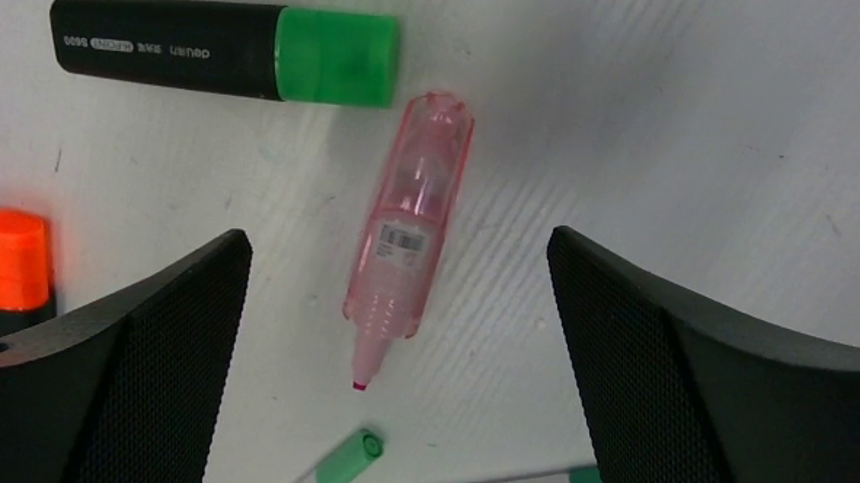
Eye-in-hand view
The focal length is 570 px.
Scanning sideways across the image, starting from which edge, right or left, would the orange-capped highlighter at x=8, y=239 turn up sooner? Left.
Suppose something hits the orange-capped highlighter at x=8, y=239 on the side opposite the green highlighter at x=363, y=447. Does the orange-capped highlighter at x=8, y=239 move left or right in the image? Right.
